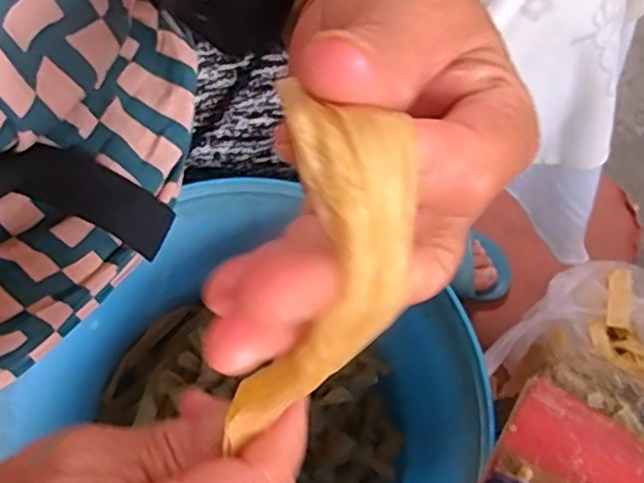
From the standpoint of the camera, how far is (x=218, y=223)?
47.5 centimetres

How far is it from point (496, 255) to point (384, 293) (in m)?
0.653

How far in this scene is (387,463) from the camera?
602 mm

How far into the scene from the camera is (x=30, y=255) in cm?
31.5

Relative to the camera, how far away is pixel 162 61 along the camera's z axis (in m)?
0.356

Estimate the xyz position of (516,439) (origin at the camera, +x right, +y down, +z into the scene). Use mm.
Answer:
(89, 91, 294)

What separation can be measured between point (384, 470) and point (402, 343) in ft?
0.508

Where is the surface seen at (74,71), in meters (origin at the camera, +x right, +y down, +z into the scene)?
(-0.110, -0.076, 0.287)

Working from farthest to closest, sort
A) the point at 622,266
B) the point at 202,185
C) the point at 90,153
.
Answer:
the point at 622,266
the point at 202,185
the point at 90,153

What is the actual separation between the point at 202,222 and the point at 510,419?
0.856 ft

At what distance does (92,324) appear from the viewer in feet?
1.587

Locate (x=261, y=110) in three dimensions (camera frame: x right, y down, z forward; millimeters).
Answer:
(-39, -84, 414)

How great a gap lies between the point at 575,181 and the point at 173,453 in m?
0.375

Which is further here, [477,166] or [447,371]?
[447,371]

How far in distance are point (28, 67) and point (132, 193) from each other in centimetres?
9.0

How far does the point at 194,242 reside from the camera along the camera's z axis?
1.628 feet

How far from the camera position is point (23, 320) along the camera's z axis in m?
0.320

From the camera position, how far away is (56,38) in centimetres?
26.7

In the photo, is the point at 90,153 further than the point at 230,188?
No

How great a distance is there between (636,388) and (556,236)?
0.223 metres

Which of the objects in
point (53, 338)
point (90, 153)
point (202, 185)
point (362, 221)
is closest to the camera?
point (362, 221)

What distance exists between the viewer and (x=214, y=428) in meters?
0.206

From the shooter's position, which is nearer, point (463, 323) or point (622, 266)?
point (463, 323)
